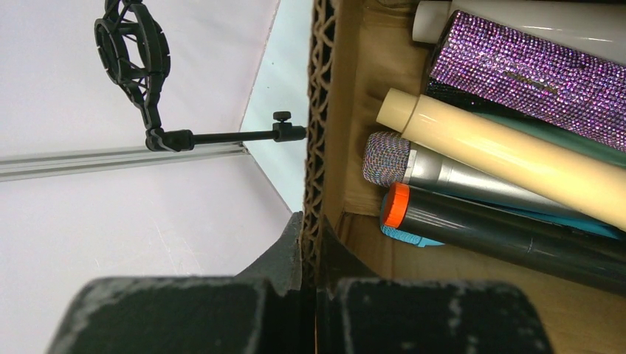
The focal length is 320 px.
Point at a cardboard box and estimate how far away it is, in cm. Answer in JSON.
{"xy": [368, 59], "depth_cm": 21.4}
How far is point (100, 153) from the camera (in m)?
0.612
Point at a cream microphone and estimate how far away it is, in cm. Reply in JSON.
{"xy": [568, 177], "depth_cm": 17.8}
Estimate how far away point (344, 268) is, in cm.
8.4
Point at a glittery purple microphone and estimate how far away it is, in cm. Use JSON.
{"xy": [544, 79], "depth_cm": 16.9}
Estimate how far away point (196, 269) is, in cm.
55.2
